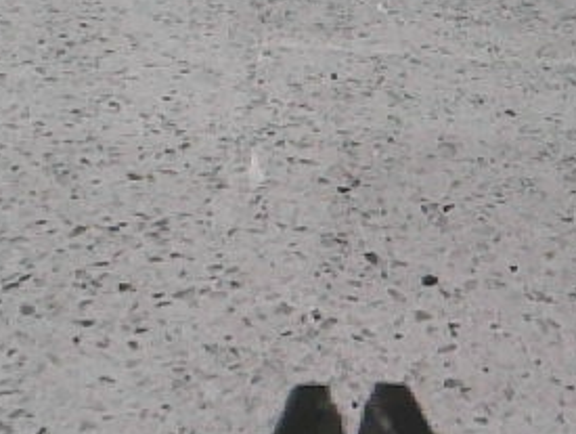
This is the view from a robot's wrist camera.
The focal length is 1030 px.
Query: Would you say the spot at pixel [430, 399] or the spot at pixel [300, 246] is farther from the camera?
a: the spot at pixel [430, 399]
b: the spot at pixel [300, 246]
Result: b: the spot at pixel [300, 246]
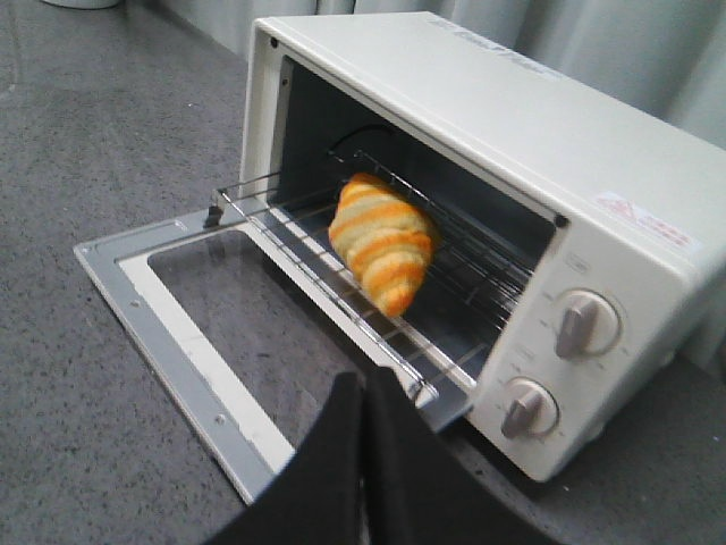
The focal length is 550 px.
Query: Would you say the spot at pixel [614, 53] or the spot at pixel [228, 399] is farther from the camera?
a: the spot at pixel [228, 399]
b: the spot at pixel [614, 53]
Result: b: the spot at pixel [614, 53]
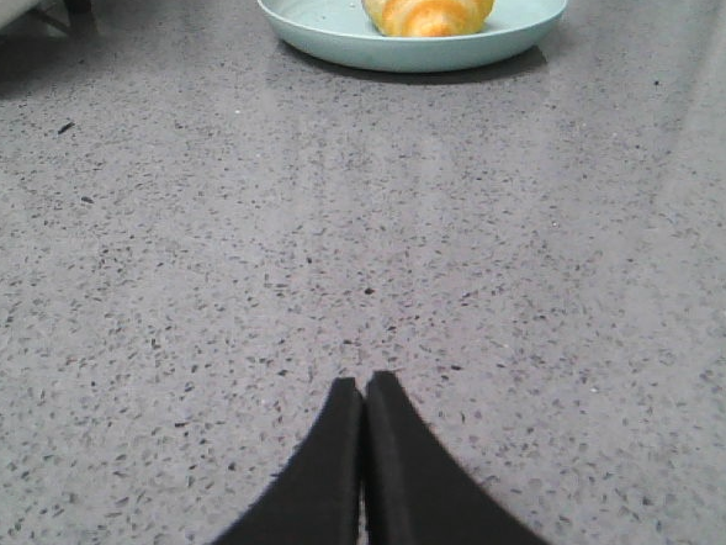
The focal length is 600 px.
Query: Would you say the plate located at [326, 16] or the spot at pixel [557, 540] is farther from the camera?
a: the spot at pixel [557, 540]
b: the plate located at [326, 16]
Result: b: the plate located at [326, 16]
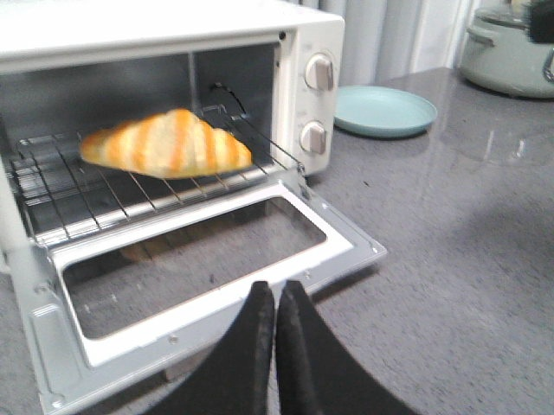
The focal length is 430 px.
Query: Would you say the spot at pixel [290, 113] or the spot at pixel [401, 306] is farther from the camera?
a: the spot at pixel [401, 306]
b: the spot at pixel [290, 113]
Result: b: the spot at pixel [290, 113]
